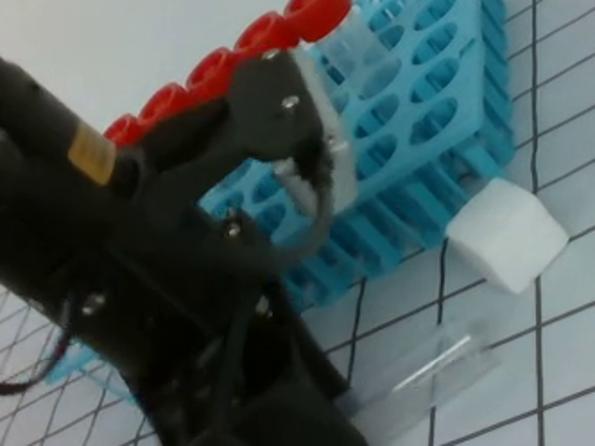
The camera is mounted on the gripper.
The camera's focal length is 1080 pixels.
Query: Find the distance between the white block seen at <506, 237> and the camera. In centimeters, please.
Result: 40.4 cm
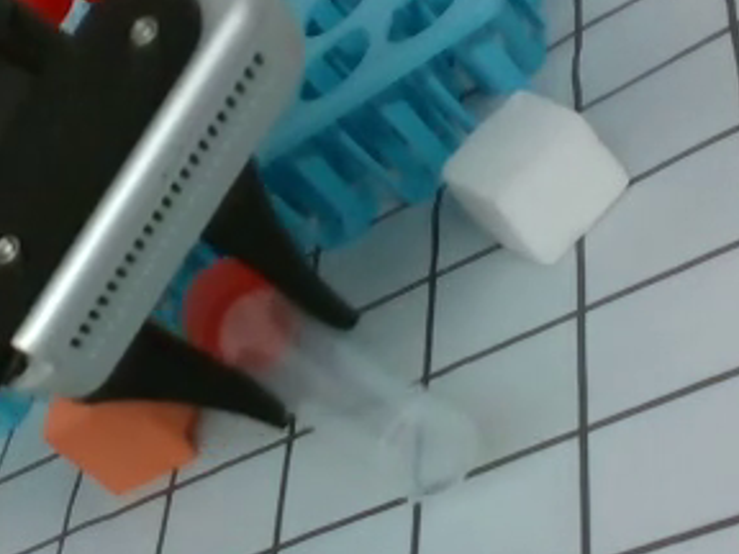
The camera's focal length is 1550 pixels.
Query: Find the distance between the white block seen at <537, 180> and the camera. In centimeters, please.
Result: 40.1 cm
